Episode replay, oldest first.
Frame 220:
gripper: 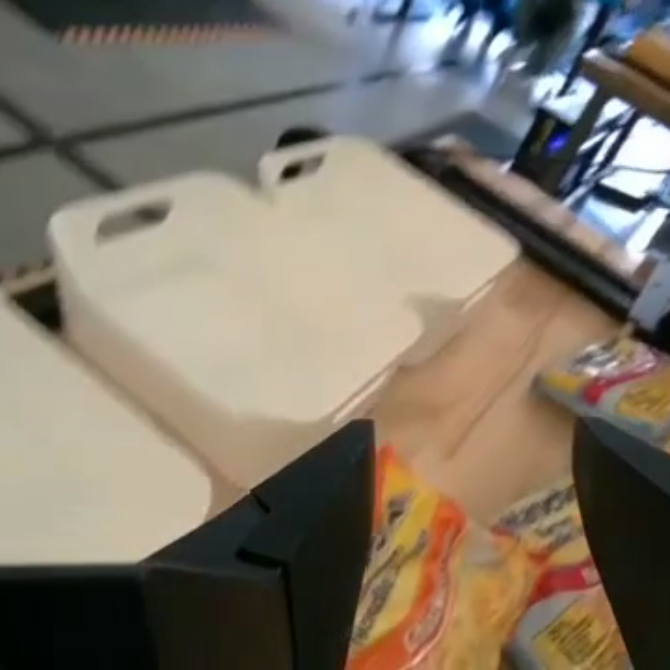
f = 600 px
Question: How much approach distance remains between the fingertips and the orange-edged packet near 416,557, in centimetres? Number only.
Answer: 15.3

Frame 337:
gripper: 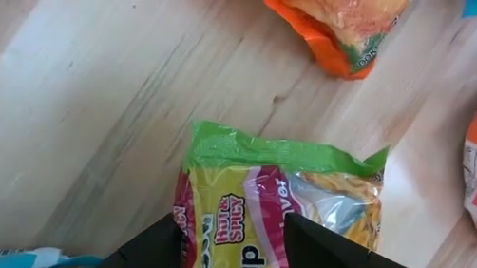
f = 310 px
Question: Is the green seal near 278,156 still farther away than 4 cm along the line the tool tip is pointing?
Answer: no

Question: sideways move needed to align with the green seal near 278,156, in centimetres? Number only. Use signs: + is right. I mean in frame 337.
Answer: +2.0

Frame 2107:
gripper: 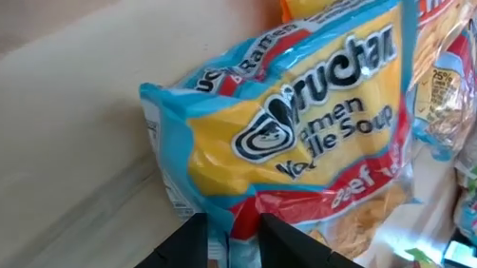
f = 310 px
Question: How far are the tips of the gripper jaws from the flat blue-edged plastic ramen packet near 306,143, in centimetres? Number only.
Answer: 3.9

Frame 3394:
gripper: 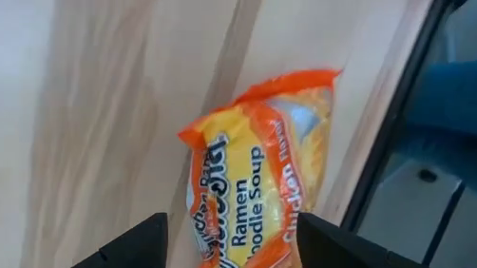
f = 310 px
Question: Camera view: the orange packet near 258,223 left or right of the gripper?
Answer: right

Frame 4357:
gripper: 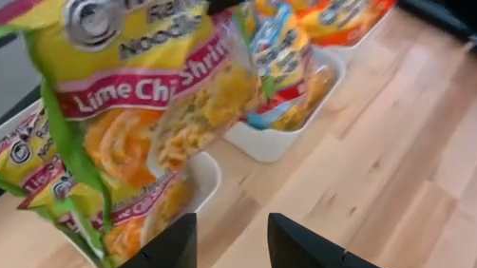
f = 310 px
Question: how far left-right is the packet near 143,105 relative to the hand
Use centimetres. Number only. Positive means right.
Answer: -3.9

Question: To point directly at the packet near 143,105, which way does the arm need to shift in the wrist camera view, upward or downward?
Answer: up

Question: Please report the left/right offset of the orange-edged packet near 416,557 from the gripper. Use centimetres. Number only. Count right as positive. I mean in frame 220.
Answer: -1.1

